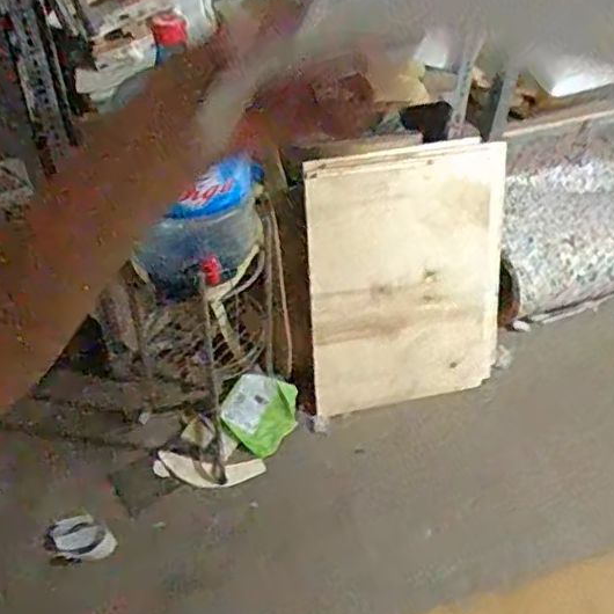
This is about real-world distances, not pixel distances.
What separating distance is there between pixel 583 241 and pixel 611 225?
0.138m

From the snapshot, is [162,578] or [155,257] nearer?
[155,257]

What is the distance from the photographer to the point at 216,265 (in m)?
1.386

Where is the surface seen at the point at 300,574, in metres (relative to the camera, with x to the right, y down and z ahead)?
(-0.016, 0.674, 1.703)

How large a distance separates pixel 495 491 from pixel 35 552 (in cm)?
112.7

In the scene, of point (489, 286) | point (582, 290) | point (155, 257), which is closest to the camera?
point (155, 257)

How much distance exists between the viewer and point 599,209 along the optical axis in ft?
7.836

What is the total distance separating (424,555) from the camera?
1684 millimetres

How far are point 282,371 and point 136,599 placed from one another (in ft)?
2.190

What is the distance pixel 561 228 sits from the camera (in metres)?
2.228

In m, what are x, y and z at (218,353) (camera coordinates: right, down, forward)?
(-0.234, 0.124, 1.781)

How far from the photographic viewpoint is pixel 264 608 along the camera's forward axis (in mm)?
1677

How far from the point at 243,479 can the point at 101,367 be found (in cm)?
52.6

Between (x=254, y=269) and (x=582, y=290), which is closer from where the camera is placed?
(x=254, y=269)

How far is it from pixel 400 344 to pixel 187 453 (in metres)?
0.648

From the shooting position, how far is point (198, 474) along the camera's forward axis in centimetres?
172.4

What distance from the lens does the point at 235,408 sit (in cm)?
179.5

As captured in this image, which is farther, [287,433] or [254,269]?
[287,433]

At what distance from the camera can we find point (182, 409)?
1853mm

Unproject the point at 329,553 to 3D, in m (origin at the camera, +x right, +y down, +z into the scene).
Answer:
(0.057, 0.626, 1.714)

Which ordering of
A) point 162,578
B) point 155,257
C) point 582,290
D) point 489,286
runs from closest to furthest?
point 155,257 < point 162,578 < point 489,286 < point 582,290

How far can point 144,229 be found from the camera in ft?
4.185

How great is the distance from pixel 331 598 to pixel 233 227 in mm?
971
